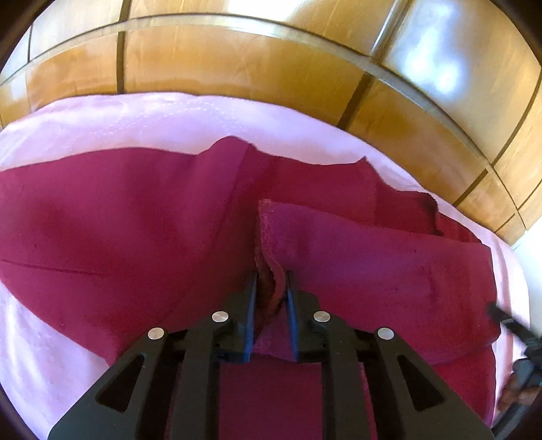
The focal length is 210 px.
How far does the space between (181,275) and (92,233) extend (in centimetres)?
6.9

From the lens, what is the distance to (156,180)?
0.13 m

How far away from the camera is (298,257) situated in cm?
12.6

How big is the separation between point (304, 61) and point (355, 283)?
29.3 centimetres

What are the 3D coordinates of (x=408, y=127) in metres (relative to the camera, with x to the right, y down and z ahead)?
(0.246, -0.177, 0.281)

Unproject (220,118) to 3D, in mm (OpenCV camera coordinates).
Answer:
(-61, -133, 229)

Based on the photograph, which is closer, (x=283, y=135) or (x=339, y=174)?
(x=339, y=174)

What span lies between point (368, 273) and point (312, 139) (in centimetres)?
19.8

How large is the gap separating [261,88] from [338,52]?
13.2 cm

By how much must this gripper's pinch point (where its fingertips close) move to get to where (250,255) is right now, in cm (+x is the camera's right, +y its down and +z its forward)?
(-1.1, -1.8, -0.7)

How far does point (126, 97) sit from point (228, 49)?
0.564 ft

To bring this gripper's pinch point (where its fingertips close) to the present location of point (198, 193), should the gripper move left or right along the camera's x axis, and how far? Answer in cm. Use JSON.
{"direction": "left", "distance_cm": 4.8}

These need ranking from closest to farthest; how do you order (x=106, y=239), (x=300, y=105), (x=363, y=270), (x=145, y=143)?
(x=106, y=239)
(x=363, y=270)
(x=145, y=143)
(x=300, y=105)

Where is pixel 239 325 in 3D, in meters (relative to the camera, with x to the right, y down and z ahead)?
(-0.012, 0.038, 0.073)

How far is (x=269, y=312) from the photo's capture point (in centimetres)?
10.3

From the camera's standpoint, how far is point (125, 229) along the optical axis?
0.11 m

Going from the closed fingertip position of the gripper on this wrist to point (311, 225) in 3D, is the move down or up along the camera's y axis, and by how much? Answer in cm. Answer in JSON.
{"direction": "up", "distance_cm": 3.5}

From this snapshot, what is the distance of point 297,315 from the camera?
79 millimetres

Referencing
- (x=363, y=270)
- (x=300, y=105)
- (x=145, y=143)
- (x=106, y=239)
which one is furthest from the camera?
(x=300, y=105)

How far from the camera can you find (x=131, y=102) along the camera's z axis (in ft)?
0.70

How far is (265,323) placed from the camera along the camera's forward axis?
10.1 cm

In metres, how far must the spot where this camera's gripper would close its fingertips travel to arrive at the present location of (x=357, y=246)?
0.06

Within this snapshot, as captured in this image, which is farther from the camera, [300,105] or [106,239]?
[300,105]

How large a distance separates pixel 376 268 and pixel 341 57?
0.29 meters

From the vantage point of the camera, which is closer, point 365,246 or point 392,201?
point 365,246

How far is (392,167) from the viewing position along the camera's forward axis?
32.1 cm

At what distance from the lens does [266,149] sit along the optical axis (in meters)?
0.22
